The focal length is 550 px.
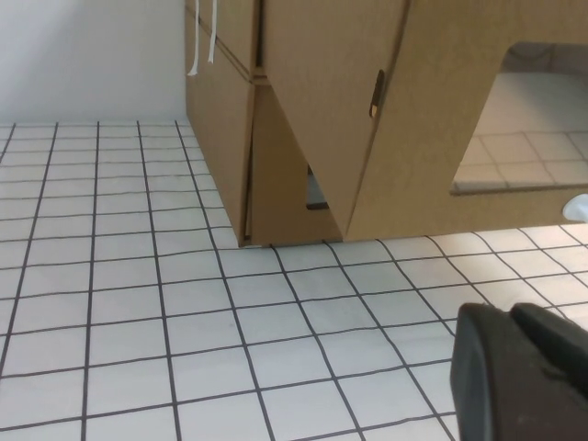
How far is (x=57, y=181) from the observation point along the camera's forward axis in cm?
52.9

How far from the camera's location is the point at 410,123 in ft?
0.789

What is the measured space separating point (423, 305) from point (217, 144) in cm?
23.9

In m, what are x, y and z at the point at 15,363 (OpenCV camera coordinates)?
(-0.156, 0.078, 0.322)

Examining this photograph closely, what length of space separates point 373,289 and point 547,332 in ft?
1.031

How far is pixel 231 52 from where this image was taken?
1.428 ft

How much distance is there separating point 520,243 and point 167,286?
0.997 ft

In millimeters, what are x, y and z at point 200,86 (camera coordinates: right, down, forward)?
(-92, -148, 585)

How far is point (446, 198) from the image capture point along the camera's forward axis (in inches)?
10.71

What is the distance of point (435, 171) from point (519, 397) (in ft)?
0.630

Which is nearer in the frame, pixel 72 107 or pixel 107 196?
pixel 107 196

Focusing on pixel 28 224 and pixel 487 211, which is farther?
pixel 28 224

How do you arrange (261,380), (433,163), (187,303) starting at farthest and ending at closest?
(187,303), (261,380), (433,163)

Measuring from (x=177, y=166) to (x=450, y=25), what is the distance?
15.89 inches

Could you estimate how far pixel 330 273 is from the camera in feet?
1.397

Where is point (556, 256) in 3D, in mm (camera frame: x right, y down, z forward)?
(227, 25, 476)

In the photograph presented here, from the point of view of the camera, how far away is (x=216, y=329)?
1.179 feet

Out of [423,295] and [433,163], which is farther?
[423,295]

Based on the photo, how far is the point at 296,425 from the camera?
297 mm

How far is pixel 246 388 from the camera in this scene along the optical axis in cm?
31.8

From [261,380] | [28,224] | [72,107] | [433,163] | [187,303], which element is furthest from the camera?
[72,107]

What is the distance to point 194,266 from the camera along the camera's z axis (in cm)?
42.0

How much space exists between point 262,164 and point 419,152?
0.180 meters
